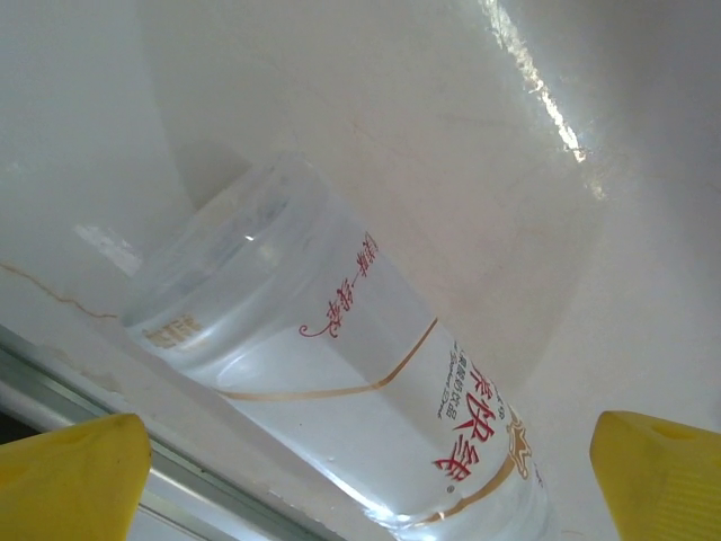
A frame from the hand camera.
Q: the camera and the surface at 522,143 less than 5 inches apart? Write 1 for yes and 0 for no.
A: 0
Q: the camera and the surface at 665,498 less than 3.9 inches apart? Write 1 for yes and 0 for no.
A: 1
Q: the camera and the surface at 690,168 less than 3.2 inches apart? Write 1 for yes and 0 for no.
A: 0
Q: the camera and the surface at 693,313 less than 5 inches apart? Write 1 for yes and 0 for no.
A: 0
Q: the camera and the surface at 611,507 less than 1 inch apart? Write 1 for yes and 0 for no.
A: 0
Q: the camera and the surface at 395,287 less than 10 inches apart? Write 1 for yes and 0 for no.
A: 1
